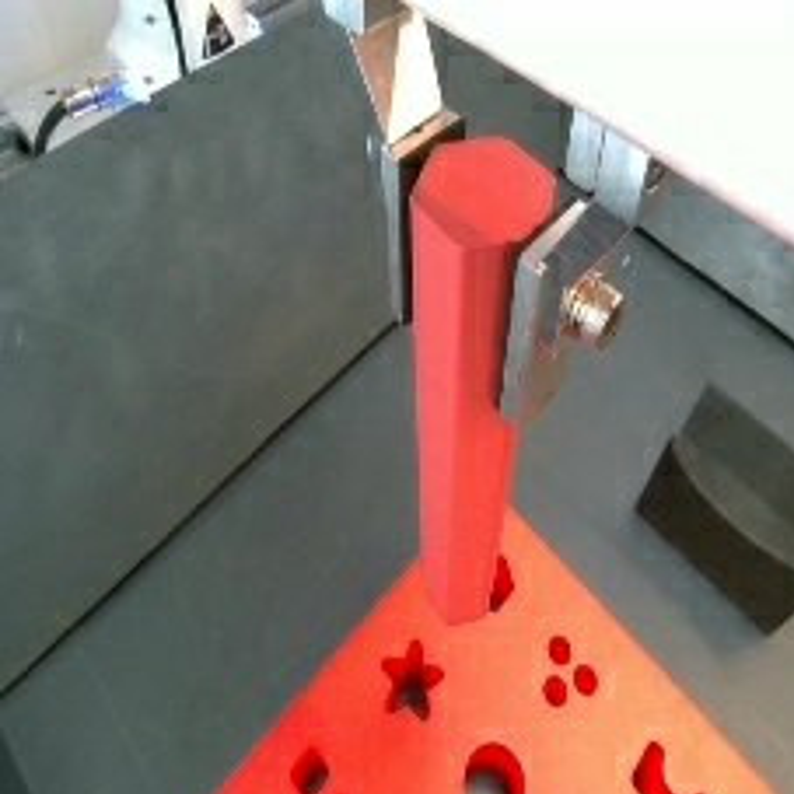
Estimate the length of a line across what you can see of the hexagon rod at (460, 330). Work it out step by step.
Actual size ~ 13.8 cm
Edges: (423, 573), (491, 138)
Apparent size = sqrt((491 - 423)**2 + (573 - 138)**2) = 440 px
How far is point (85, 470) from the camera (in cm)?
36.9
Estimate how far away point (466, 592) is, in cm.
22.8
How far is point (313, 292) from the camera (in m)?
0.466
